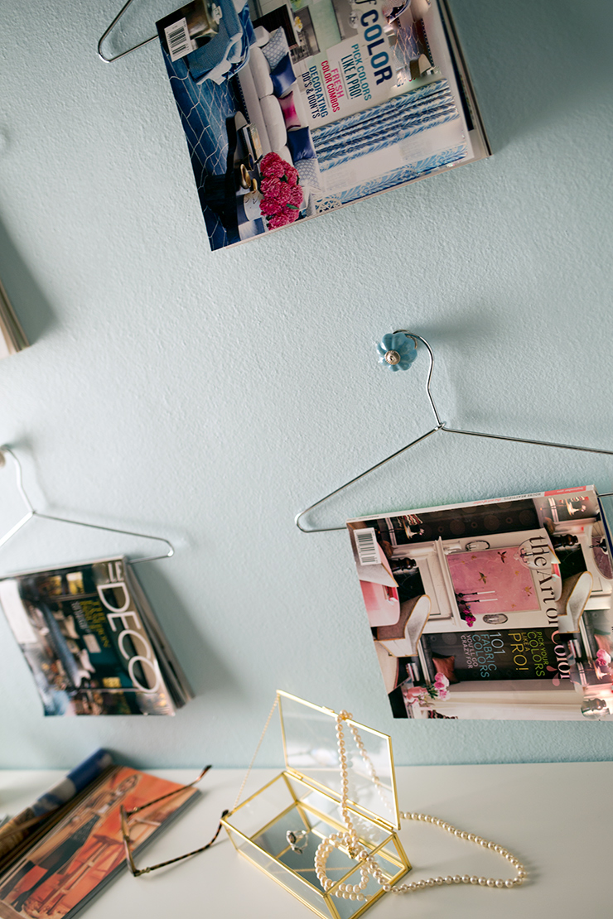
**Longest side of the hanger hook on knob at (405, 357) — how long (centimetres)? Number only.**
9.3

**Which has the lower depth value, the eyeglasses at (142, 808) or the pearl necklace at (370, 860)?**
pearl necklace

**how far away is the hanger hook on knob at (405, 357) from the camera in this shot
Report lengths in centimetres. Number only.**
73.3

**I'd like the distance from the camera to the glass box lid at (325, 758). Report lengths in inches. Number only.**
32.6

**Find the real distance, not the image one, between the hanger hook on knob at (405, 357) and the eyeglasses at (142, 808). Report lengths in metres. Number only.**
0.548

